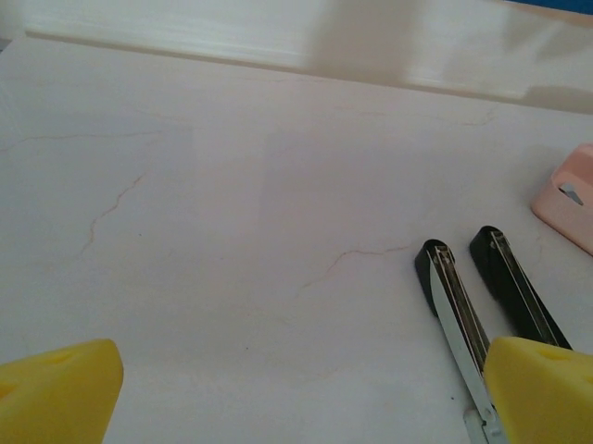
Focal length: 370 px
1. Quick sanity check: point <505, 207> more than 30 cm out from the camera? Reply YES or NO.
YES
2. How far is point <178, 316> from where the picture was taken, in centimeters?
Somewhere near 27.8 cm.
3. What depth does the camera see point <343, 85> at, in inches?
About 20.0 in from the camera.
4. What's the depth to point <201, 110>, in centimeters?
Point <201, 110> sits about 42.9 cm away.
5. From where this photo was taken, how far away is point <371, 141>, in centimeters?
Depth: 44.3 cm.
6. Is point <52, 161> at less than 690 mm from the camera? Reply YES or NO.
YES
